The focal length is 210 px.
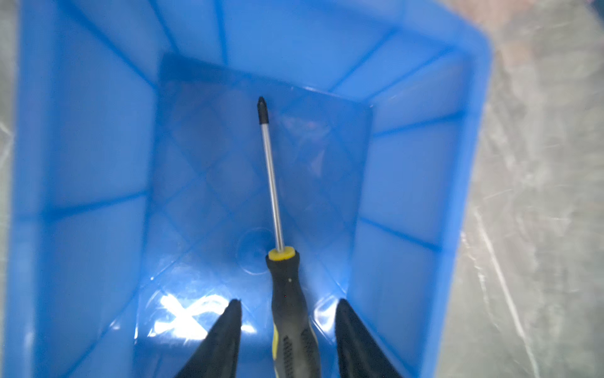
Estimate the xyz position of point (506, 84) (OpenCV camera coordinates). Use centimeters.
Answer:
(15.7, -7.2, 15.5)

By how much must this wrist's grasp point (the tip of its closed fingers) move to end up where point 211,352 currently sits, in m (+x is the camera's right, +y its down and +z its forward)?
(-0.024, -0.004, -0.030)

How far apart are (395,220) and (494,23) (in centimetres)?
16.0

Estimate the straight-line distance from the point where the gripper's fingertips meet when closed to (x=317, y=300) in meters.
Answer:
0.044

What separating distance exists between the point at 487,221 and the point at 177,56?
22.9 centimetres

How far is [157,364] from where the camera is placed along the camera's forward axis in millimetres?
113

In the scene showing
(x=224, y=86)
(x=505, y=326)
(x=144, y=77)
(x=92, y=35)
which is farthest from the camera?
(x=505, y=326)

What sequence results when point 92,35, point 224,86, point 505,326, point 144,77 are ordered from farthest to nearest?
point 505,326, point 224,86, point 144,77, point 92,35

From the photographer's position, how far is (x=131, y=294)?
0.101 meters

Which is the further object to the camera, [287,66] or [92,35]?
[287,66]

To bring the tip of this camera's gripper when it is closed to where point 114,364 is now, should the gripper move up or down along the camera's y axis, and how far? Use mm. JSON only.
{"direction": "down", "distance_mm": 21}

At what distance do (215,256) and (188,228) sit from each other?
0.067ft

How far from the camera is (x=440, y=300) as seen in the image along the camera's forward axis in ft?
0.257

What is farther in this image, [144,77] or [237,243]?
[237,243]

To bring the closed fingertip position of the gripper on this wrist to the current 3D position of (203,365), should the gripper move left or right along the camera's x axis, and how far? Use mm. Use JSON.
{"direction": "left", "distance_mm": 25}

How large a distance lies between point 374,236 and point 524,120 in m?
0.158

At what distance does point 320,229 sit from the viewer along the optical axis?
129 mm

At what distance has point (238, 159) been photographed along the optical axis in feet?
0.380

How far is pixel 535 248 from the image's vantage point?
0.174 metres

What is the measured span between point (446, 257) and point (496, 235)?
5.29 inches

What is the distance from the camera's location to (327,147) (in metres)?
0.125

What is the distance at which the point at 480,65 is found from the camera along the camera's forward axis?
0.242 ft

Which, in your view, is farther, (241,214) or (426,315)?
(241,214)

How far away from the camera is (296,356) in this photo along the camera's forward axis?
0.099 m

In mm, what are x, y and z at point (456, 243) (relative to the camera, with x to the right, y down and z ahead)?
(61, 19, 78)

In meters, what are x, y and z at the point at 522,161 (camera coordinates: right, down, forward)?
(0.179, -0.021, 0.164)

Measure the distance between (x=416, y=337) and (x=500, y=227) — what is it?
142 mm
